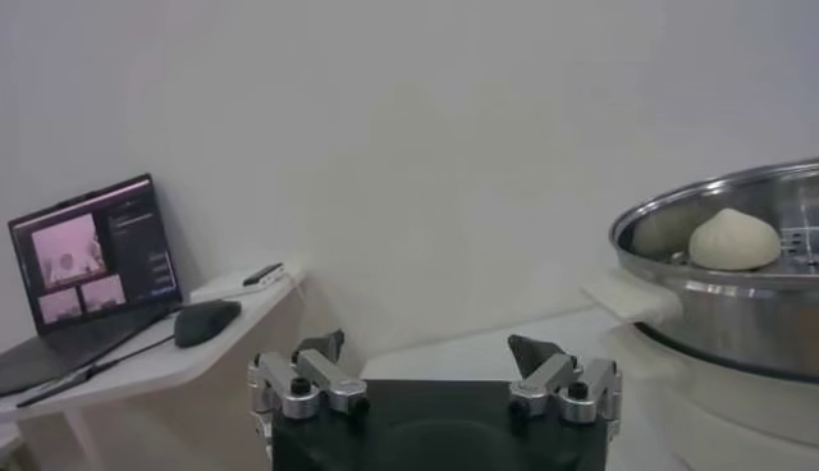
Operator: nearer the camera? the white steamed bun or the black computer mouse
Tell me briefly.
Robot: The white steamed bun is closer to the camera.
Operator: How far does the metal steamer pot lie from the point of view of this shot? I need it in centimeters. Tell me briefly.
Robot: 27.0 centimeters from the camera.
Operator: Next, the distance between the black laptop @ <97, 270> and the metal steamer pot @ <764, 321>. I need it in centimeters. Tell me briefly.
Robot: Looks like 100.1 centimeters.
